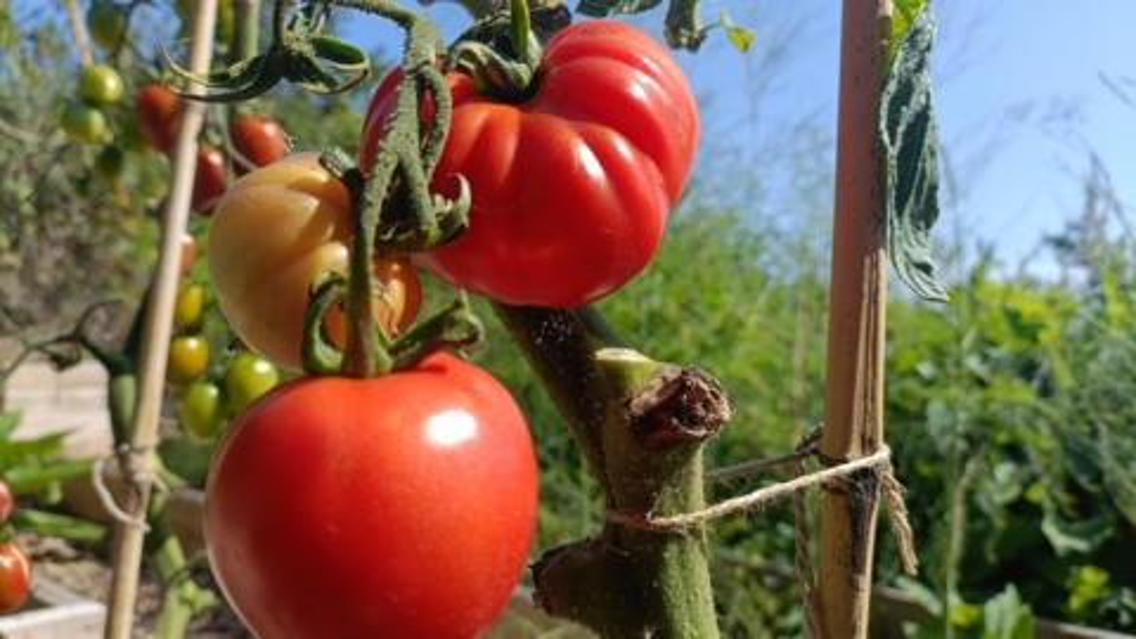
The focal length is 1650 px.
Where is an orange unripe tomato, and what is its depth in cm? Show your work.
Pixel: (292, 256)
Edge pixels: (230, 188), (389, 334)
Size in the image = sqrt((389 - 230)**2 + (334 - 188)**2) = 216 px
Real size ~ 5.0 cm
Distance = focal length * real size / size in the image = 1650 * 5.0 / 216 = 38.2 cm
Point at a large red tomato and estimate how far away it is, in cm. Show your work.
Pixel: (564, 169)
Edge pixels: (450, 280), (673, 60)
Size in the image = sqrt((673 - 450)**2 + (280 - 60)**2) = 313 px
Real size ~ 7.5 cm
Distance = focal length * real size / size in the image = 1650 * 7.5 / 313 = 39.5 cm
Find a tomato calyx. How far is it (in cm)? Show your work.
Pixel: (379, 344)
Edge pixels: (304, 337), (483, 332)
Size in the image = sqrt((483 - 304)**2 + (337 - 332)**2) = 179 px
Real size ~ 4.0 cm
Distance = focal length * real size / size in the image = 1650 * 4.0 / 179 = 36.9 cm
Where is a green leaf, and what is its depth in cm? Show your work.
Pixel: (912, 162)
Edge pixels: (917, 20), (917, 294)
Size in the image = 294 - 20 = 274 px
Real size ~ 7.3 cm
Distance = focal length * real size / size in the image = 1650 * 7.3 / 274 = 44.0 cm
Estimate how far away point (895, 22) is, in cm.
43.5
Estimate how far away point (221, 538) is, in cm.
34.9
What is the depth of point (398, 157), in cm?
34.0
